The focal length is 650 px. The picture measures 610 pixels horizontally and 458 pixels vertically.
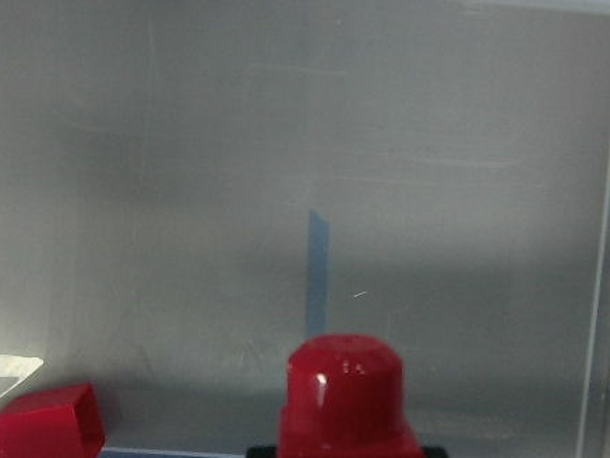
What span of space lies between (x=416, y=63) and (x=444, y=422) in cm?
17.6

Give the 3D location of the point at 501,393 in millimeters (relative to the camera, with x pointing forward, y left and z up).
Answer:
(320, -98, -82)

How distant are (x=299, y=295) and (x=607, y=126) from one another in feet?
0.559

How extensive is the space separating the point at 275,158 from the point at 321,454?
0.607ft

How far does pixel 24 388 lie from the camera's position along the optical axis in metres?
0.310

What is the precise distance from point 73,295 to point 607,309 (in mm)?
261

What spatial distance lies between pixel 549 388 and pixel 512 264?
0.216 ft

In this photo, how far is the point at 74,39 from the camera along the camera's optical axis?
11.86 inches

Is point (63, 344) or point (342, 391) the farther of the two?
point (63, 344)

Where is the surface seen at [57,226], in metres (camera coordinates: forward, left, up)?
(0.306, 0.117, 0.001)

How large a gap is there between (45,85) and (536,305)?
0.845 ft

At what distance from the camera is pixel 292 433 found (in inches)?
6.04

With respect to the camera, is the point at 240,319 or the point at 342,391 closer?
the point at 342,391

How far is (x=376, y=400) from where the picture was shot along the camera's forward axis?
0.151 m

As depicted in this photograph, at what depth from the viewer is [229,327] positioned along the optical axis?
1.023ft

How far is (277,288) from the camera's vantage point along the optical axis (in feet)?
1.023

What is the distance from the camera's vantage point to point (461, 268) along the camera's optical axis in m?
0.315

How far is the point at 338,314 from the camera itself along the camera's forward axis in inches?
12.35

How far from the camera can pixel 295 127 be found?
0.308 metres

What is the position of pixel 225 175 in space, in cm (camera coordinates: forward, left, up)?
(30.8, 3.8, 2.6)
